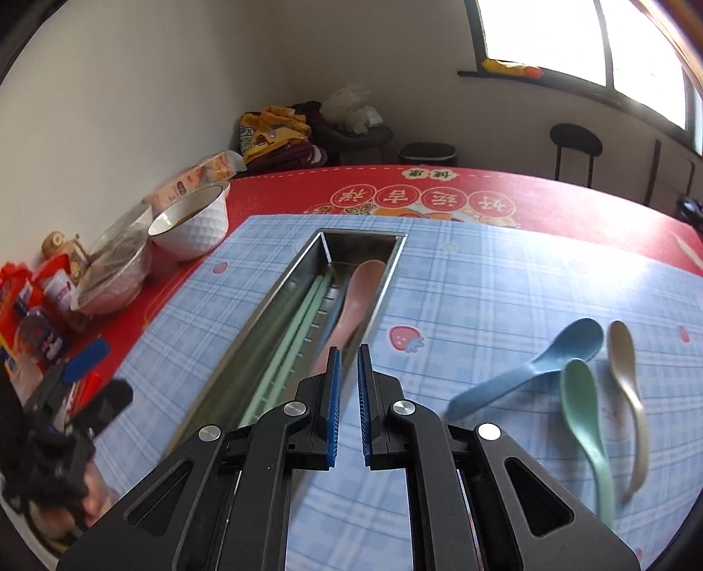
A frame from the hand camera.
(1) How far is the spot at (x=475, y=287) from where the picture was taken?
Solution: about 23.5 cm
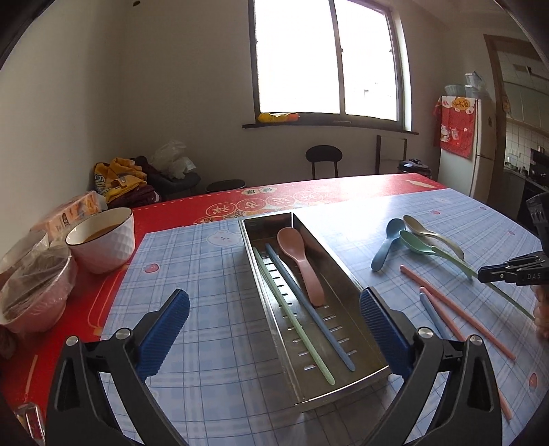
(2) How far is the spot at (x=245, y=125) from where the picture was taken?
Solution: about 117.8 cm
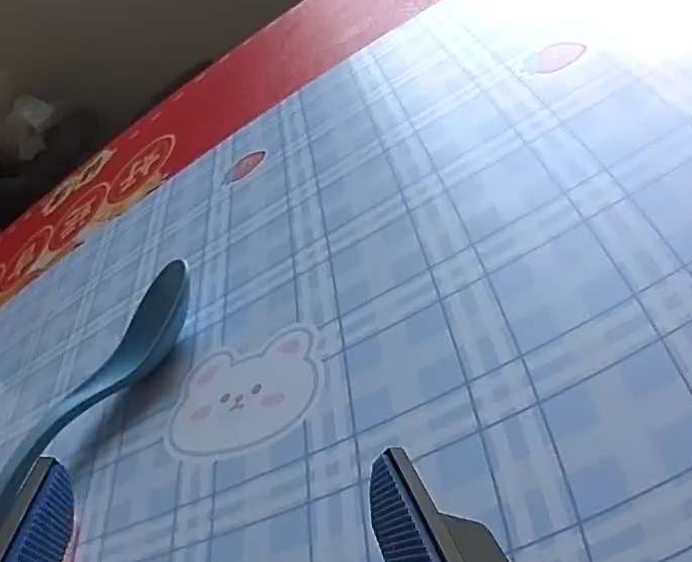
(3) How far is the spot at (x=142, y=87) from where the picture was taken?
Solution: about 124.2 cm
